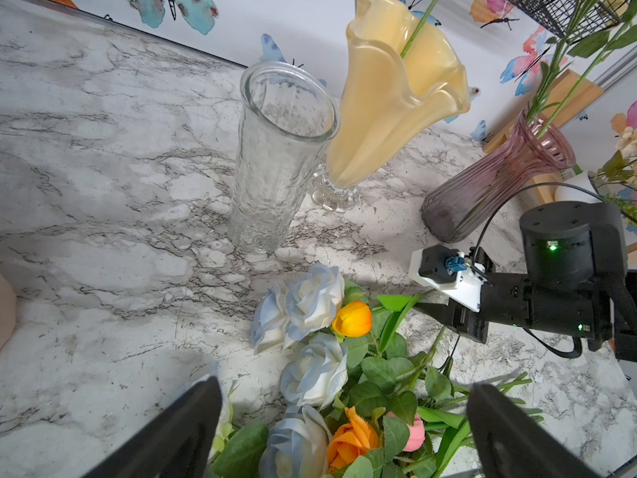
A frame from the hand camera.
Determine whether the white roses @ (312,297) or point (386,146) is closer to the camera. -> The white roses @ (312,297).
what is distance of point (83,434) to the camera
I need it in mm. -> About 241 mm.
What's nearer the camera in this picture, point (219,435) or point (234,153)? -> Point (219,435).
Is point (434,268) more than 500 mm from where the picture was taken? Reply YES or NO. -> NO.
